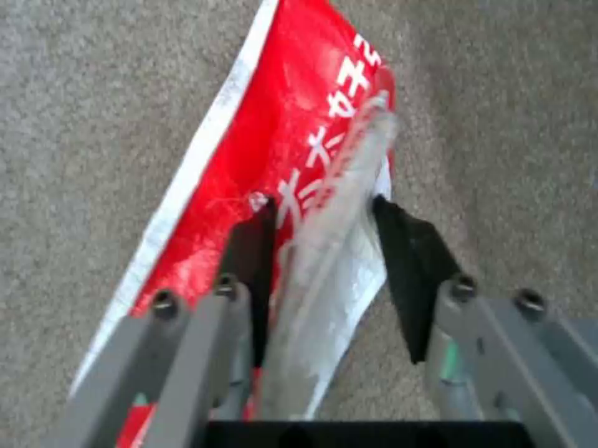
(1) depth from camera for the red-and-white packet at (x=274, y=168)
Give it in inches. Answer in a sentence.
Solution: Seen from the camera, the red-and-white packet at (x=274, y=168) lies at a depth of 5.5 inches.
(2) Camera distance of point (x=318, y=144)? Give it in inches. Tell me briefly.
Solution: Point (x=318, y=144) is at a depth of 5.3 inches.
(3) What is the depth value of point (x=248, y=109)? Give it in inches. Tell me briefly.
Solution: The z-distance from the camera to point (x=248, y=109) is 5.4 inches.
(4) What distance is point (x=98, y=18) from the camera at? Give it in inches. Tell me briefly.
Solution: By my estimate, point (x=98, y=18) is 4.9 inches from the camera.
